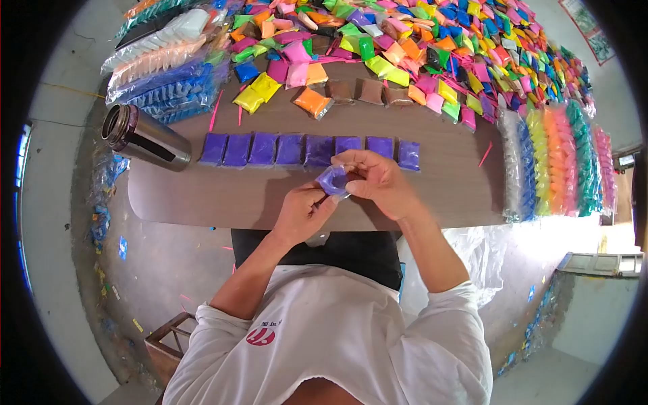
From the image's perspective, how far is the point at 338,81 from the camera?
0.40 meters

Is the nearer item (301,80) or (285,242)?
(285,242)

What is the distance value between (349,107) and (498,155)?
446 millimetres

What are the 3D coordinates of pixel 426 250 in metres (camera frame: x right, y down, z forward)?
(0.153, 0.086, 0.313)

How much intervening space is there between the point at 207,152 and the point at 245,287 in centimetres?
27.8

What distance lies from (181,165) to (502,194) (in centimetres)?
79.6

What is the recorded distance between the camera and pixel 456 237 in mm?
543

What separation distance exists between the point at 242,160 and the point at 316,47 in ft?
1.07

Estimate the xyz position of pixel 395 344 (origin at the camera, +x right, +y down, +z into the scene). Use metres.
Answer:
(0.081, 0.192, 0.214)

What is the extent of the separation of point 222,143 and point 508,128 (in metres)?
0.69

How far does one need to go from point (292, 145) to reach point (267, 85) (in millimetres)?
155

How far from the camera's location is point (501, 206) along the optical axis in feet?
1.40

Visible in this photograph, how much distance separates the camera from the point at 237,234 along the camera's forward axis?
47.7 cm

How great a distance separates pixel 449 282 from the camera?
312 millimetres

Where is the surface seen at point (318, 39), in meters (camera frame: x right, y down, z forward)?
(-0.040, -0.402, 0.407)

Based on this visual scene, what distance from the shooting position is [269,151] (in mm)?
377

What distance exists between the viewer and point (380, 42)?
39.4 cm

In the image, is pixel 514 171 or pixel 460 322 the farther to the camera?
pixel 514 171

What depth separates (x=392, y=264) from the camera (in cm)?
45.2

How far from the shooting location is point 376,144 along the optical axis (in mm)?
391

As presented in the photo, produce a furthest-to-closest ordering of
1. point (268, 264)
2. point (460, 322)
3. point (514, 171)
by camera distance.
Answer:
point (514, 171), point (268, 264), point (460, 322)

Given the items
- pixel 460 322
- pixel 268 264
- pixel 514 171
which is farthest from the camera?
pixel 514 171
